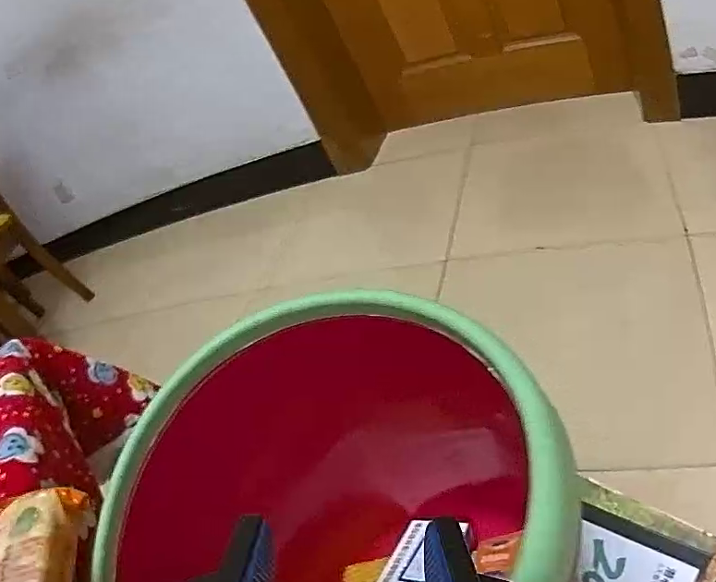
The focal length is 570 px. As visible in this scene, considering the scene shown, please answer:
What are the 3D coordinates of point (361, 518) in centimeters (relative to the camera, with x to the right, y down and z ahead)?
(0.3, 17.0, 40.6)

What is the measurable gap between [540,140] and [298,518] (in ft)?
4.200

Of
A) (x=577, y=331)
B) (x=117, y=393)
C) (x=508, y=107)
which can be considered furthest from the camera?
(x=508, y=107)

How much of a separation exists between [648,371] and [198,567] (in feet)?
2.403

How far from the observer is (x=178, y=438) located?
0.311 metres

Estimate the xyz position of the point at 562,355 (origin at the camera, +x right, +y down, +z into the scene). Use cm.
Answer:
(33.4, 9.8, 89.0)

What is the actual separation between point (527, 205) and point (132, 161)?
4.401ft

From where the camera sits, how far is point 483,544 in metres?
0.370

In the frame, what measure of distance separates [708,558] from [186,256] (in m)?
1.660

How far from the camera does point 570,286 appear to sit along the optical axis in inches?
39.30

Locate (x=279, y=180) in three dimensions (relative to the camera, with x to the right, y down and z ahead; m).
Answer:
(-0.244, -0.351, 1.771)

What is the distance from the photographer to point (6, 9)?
1.476 metres

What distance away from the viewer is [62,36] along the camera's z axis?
1539mm

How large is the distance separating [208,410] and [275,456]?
0.058m

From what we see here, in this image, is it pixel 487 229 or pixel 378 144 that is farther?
pixel 378 144

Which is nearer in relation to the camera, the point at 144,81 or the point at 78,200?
the point at 144,81

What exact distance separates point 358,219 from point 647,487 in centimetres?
99.6

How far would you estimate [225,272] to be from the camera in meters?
1.557

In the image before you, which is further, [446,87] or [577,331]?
[446,87]

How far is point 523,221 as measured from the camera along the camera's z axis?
3.905 feet

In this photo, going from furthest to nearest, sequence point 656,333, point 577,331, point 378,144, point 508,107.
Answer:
point 378,144 > point 508,107 > point 577,331 > point 656,333

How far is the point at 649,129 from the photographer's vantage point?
4.162 feet

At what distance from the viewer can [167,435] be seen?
307mm
